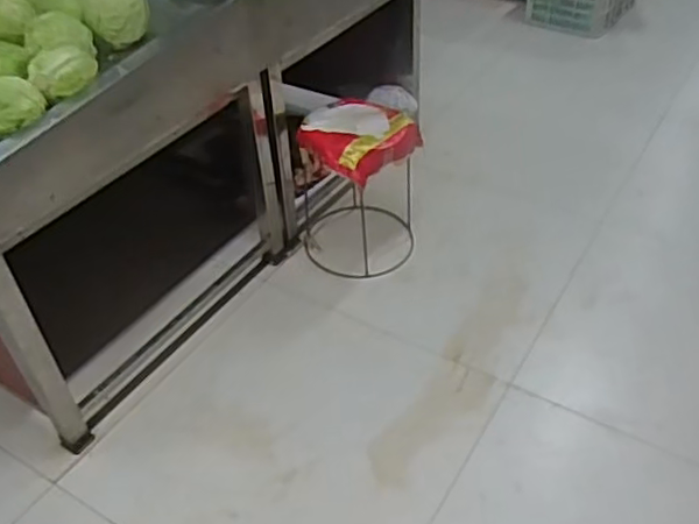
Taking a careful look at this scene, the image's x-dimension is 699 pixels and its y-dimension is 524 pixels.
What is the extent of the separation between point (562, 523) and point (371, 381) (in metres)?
0.55

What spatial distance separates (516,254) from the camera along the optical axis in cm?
209.3

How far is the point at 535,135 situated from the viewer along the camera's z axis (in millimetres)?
2501

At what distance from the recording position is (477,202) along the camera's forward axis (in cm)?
226.1

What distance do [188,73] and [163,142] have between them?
0.16 meters

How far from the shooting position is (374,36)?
7.442 ft

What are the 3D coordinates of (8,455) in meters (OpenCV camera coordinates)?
(-0.764, 0.435, 1.594)

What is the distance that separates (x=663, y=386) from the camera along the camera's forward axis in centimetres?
174.3

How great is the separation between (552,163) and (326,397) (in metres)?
1.24

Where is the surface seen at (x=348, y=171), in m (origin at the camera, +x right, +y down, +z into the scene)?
(-0.001, -0.226, 1.749)

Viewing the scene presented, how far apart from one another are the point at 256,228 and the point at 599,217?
3.611ft

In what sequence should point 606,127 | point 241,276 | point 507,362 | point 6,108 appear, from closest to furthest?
point 6,108, point 507,362, point 241,276, point 606,127

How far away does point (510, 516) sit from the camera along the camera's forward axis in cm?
145.0

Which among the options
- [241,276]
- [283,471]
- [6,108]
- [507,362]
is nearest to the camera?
[6,108]

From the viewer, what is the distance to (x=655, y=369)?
1777mm

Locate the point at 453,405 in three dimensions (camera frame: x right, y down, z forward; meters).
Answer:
(0.250, 0.344, 1.671)

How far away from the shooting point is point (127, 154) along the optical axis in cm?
146.8

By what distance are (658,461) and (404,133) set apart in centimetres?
97.9

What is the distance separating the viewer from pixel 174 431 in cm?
169.5

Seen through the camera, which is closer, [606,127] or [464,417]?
[464,417]

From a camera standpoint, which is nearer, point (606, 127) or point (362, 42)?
point (362, 42)

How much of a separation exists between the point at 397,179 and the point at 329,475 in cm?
91.0

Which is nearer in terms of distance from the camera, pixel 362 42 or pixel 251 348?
pixel 251 348
